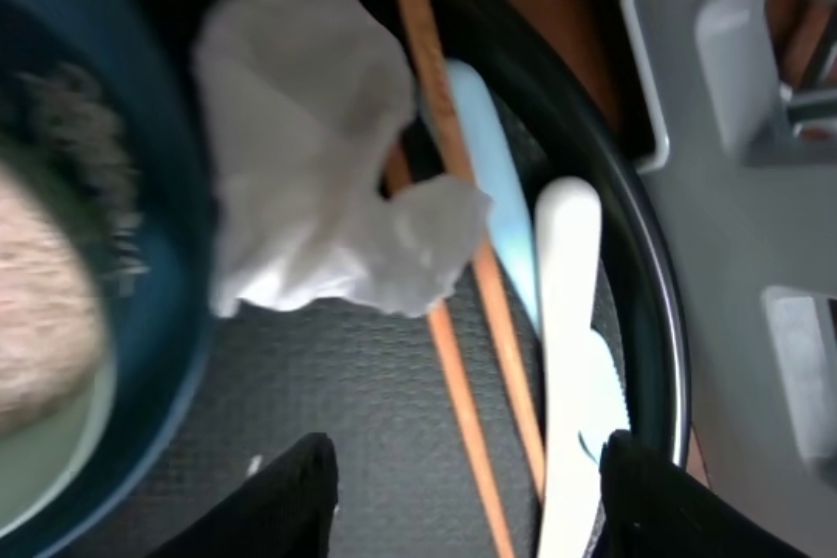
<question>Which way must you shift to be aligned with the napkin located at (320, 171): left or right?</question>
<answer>Left</answer>
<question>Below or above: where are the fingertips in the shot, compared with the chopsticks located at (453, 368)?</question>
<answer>Below</answer>
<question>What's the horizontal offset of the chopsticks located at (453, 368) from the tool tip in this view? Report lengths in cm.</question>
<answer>Left: 0.5 cm</answer>
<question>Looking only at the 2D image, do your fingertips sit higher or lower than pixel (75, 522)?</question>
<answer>Higher</answer>
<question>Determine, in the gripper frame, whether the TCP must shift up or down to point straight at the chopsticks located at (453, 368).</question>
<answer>Down</answer>
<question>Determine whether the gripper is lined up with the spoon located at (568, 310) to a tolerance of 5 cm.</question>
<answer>Yep</answer>
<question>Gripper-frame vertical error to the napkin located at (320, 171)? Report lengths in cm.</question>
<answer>Up: 4.1 cm</answer>
